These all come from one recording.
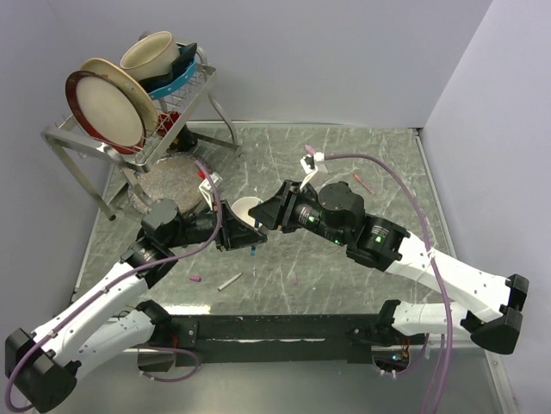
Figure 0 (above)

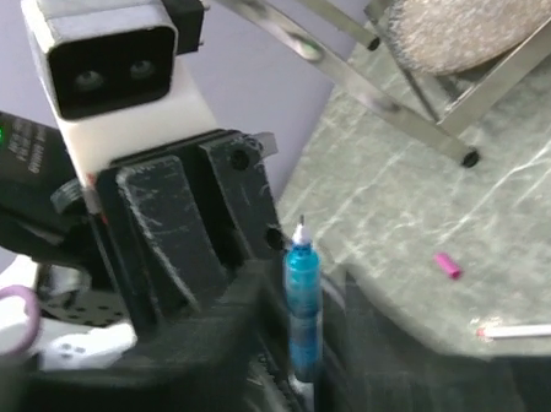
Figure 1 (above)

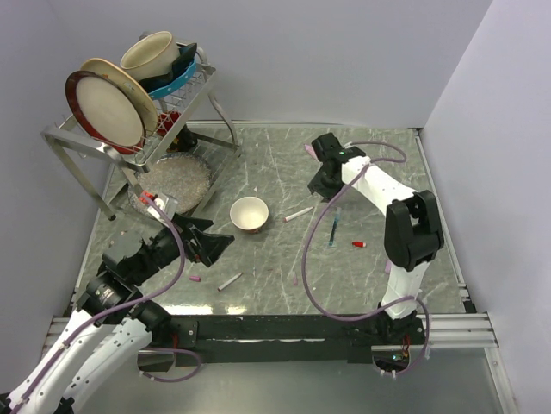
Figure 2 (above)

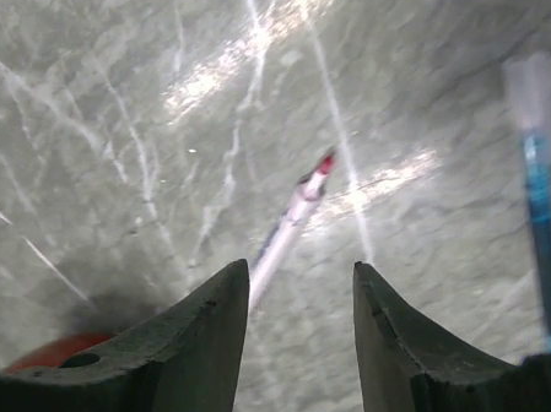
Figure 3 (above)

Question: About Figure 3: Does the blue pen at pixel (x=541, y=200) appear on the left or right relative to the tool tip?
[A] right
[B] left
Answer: A

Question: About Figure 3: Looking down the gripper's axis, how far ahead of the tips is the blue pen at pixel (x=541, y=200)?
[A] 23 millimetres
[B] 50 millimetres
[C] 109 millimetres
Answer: B

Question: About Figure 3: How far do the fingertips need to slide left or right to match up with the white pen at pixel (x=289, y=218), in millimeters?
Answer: 8 millimetres to the left

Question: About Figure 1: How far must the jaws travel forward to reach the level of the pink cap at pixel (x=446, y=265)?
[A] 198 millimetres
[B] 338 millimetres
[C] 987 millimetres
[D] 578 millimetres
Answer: A

